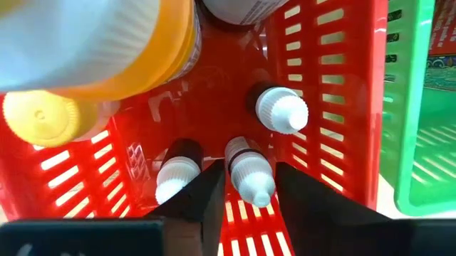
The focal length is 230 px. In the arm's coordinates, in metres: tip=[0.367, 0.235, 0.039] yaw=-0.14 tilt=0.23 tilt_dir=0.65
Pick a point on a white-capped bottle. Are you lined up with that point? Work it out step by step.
White-capped bottle: at (251, 173)
Spot straight below the gripper: (251, 170)
Offset right in the picture ≈ -0.006 m
Offset up in the picture ≈ 0.007 m
Picture right, in the arm's axes = (cos(yaw), sin(yaw)) = (cos(-0.14), sin(-0.14)) = (0.990, -0.140)
Picture up, in the arm's axes = (-sin(yaw), cos(yaw)) = (0.140, 0.990)
Move = offset right · picture right + offset up · picture up = -0.006 · (0.990, -0.140) + 0.007 · (0.140, 0.990) = (-0.005, 0.008) m
Goal = tip + move = (0.367, 0.235) + (-0.005, 0.008) = (0.362, 0.243) m
Length of the move = √((-0.005)² + 0.008²) = 0.009 m
Lined up (within 0.02 m)? 0.009 < 0.02, so yes
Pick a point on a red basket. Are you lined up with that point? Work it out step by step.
Red basket: at (342, 107)
Spot straight below the gripper: (251, 170)
Offset right in the picture ≈ 0.027 m
Offset up in the picture ≈ 0.032 m
Picture right, in the arm's axes = (cos(yaw), sin(yaw)) = (cos(-0.14), sin(-0.14)) = (0.990, -0.140)
Picture up, in the arm's axes = (-sin(yaw), cos(yaw)) = (0.140, 0.990)
Move = offset right · picture right + offset up · picture up = 0.027 · (0.990, -0.140) + 0.032 · (0.140, 0.990) = (0.031, 0.028) m
Goal = tip + move = (0.367, 0.235) + (0.031, 0.028) = (0.398, 0.263) m
Length of the move = √(0.031² + 0.028²) = 0.042 m
Lined up (within 0.02 m)? 0.042 ≥ 0.02, so no
